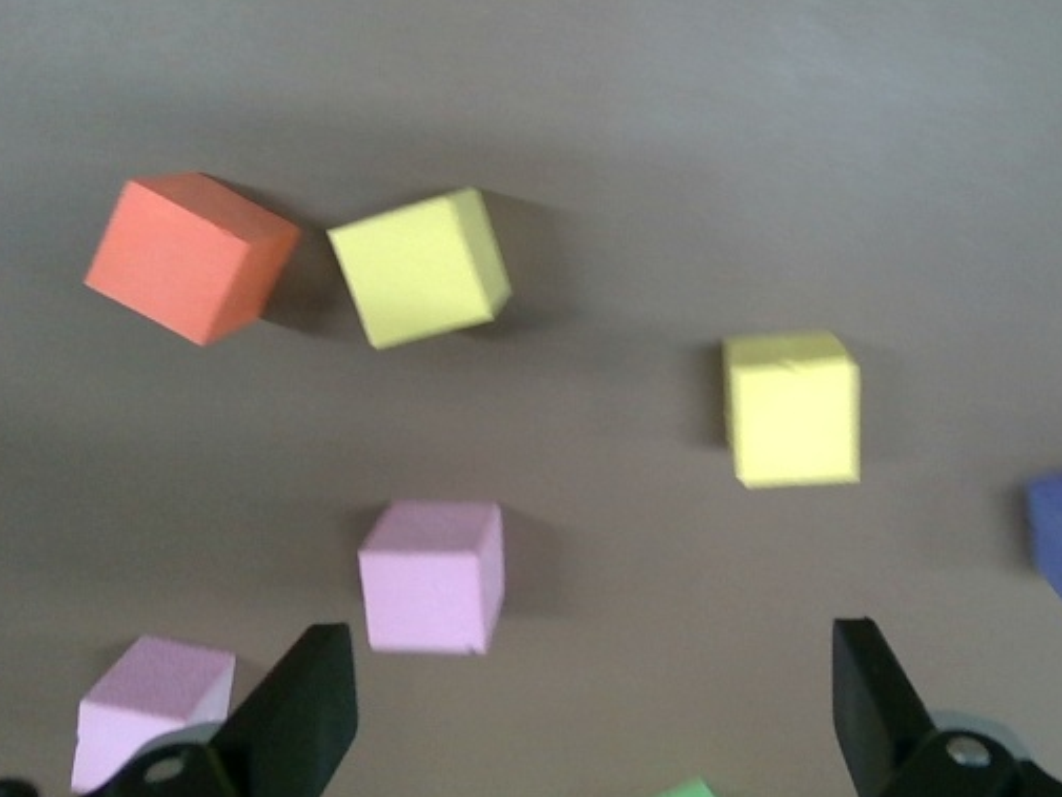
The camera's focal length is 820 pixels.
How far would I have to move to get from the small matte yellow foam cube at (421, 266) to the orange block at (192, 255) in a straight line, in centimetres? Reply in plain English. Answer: Looks like 11.3 cm.
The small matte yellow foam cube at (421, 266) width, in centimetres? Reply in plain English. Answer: 7.6 cm, roughly.
